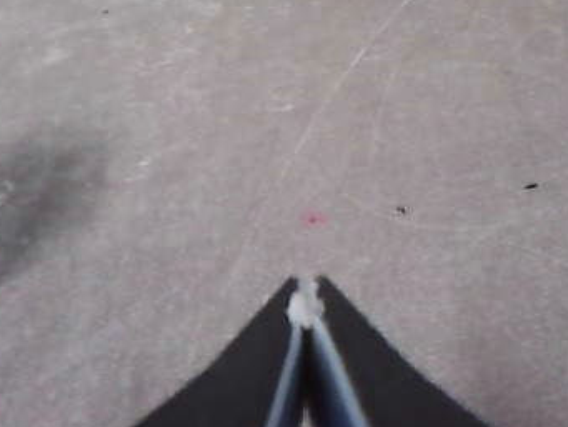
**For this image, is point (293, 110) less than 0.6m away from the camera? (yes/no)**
yes

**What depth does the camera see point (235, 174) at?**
0.341m

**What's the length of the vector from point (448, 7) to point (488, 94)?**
0.088m

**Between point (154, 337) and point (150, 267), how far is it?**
0.036m

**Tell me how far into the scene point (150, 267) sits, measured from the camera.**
0.307m

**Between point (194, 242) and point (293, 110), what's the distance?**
0.093m

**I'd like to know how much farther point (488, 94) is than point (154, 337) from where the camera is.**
0.064m

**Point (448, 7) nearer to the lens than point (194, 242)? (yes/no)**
no

